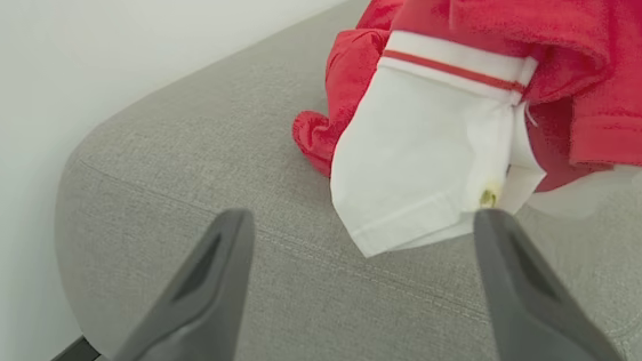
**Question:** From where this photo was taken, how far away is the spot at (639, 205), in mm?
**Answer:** roughly 407 mm

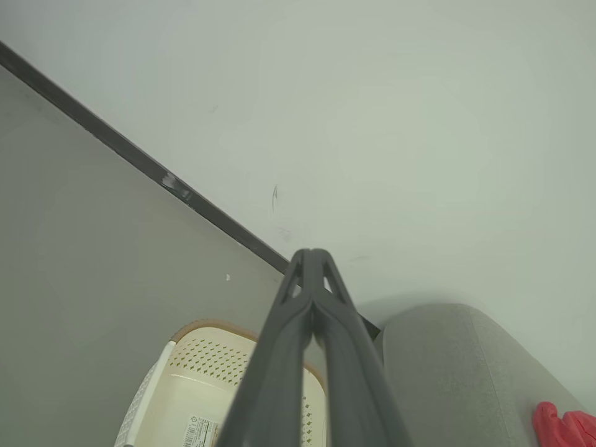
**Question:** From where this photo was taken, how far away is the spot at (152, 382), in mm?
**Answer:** roughly 331 mm

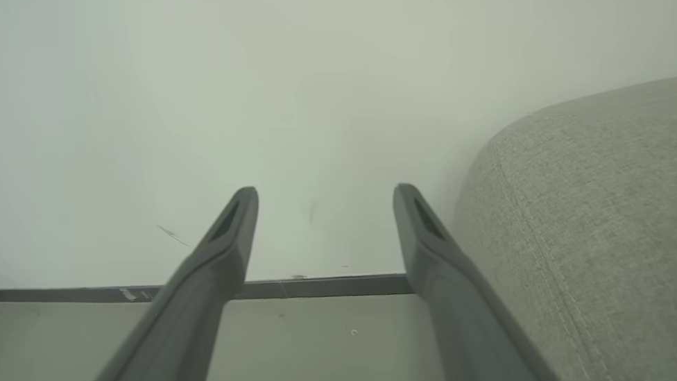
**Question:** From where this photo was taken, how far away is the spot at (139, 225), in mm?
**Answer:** roughly 527 mm

